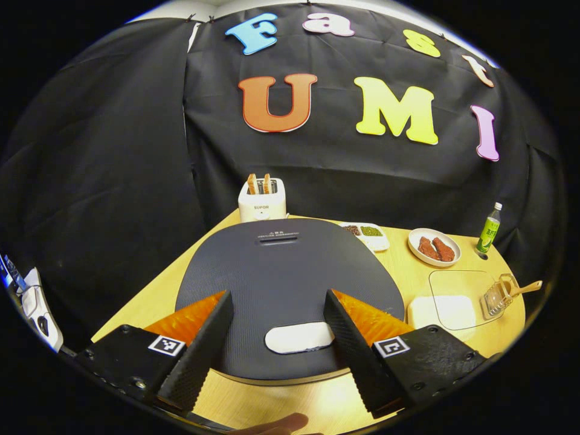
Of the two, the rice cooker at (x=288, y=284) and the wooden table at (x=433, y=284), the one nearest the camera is the rice cooker.
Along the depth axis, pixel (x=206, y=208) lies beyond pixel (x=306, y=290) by 70.6cm.
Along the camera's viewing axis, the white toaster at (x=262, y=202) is 46.6cm out.
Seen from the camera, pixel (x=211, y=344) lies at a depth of 8.2cm.
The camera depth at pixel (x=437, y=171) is 58.4cm.
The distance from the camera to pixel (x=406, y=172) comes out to 61.9cm.
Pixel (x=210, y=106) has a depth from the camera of 62.0cm.
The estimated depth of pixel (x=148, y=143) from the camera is 54.6cm.
